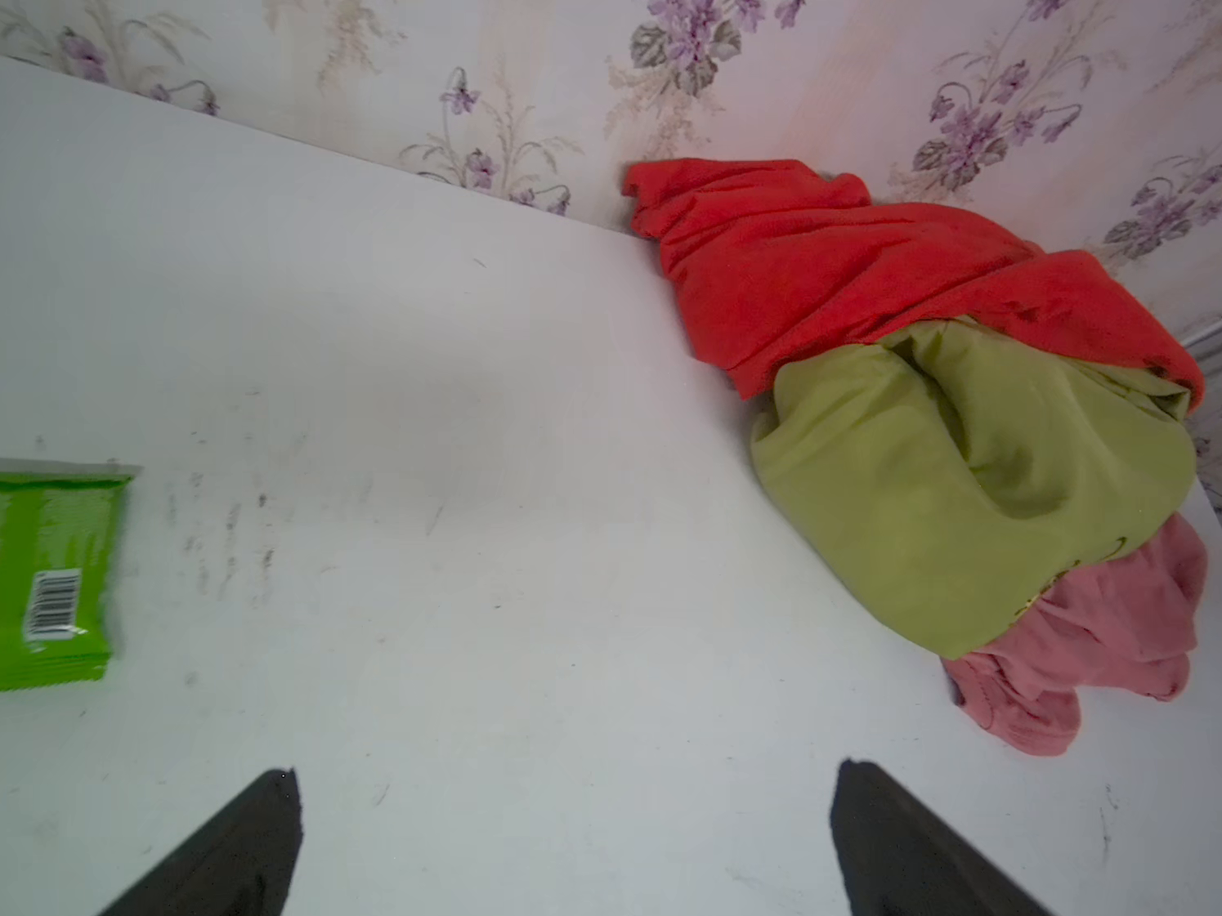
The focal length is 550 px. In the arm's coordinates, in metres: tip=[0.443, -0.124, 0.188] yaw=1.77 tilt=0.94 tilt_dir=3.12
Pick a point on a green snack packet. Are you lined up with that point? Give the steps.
Green snack packet: pixel (29, 638)
Going straight down, the gripper lands at: (450, 777)
Error right in the image ≈ -0.165 m
Error up in the image ≈ 0.046 m
Image right, in the arm's axes = (cos(yaw), sin(yaw)) = (cos(1.77), sin(1.77)) = (-0.198, 0.980)
Image up, in the arm's axes = (-sin(yaw), cos(yaw)) = (-0.980, -0.198)
Move = error right × image right + error up × image up = -0.165 × (-0.198, 0.980) + 0.046 × (-0.980, -0.198) = (-0.012, -0.171) m
New position = tip + move = (0.443, -0.124) + (-0.012, -0.171) = (0.431, -0.295) m
Distance to move = √((-0.012)² + (-0.171)²) = 0.171 m
Lined up (within 0.02 m)? 0.171 ≥ 0.02, so no
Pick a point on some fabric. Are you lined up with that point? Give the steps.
Fabric: pixel (966, 464)
Going straight down, the gripper lands at: (450, 777)
Error right in the image ≈ 0.248 m
Error up in the image ≈ 0.139 m
Image right, in the arm's axes = (cos(yaw), sin(yaw)) = (cos(1.77), sin(1.77)) = (-0.198, 0.980)
Image up, in the arm's axes = (-sin(yaw), cos(yaw)) = (-0.980, -0.198)
Move = error right × image right + error up × image up = 0.248 × (-0.198, 0.980) + 0.139 × (-0.980, -0.198) = (-0.185, 0.216) m
New position = tip + move = (0.443, -0.124) + (-0.185, 0.216) = (0.258, 0.092) m
Distance to move = √((-0.185)² + 0.216²) = 0.284 m
Lined up (within 0.02 m)? 0.284 ≥ 0.02, so no
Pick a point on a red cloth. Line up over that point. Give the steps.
Red cloth: pixel (803, 270)
Going straight down, the gripper lands at: (450, 777)
Error right in the image ≈ 0.180 m
Error up in the image ≈ 0.259 m
Image right, in the arm's axes = (cos(yaw), sin(yaw)) = (cos(1.77), sin(1.77)) = (-0.198, 0.980)
Image up, in the arm's axes = (-sin(yaw), cos(yaw)) = (-0.980, -0.198)
Move = error right × image right + error up × image up = 0.180 × (-0.198, 0.980) + 0.259 × (-0.980, -0.198) = (-0.289, 0.125) m
New position = tip + move = (0.443, -0.124) + (-0.289, 0.125) = (0.154, 0.001) m
Distance to move = √((-0.289)² + 0.125²) = 0.315 m
Lined up before the move (within 0.02 m)? 0.315 ≥ 0.02, so no
